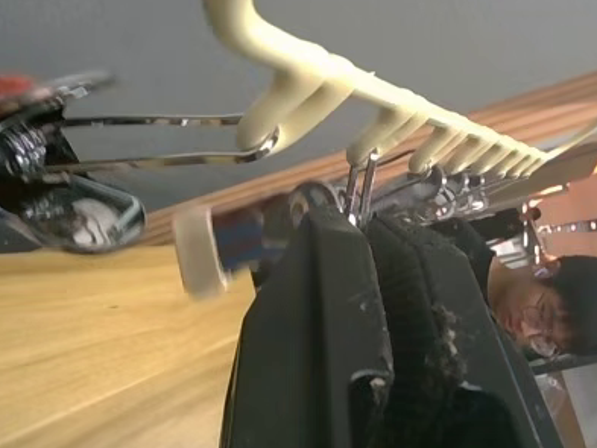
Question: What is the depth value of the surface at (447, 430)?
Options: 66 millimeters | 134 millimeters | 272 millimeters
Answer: 66 millimeters

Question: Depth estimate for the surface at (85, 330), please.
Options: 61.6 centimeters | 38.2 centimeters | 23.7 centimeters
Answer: 38.2 centimeters

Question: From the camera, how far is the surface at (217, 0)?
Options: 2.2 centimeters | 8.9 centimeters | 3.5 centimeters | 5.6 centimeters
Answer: 8.9 centimeters

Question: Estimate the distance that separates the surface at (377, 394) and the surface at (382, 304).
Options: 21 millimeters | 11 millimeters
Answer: 11 millimeters

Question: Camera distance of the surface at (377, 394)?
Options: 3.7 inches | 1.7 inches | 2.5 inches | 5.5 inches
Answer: 2.5 inches

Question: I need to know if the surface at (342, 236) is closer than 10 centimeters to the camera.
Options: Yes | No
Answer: Yes

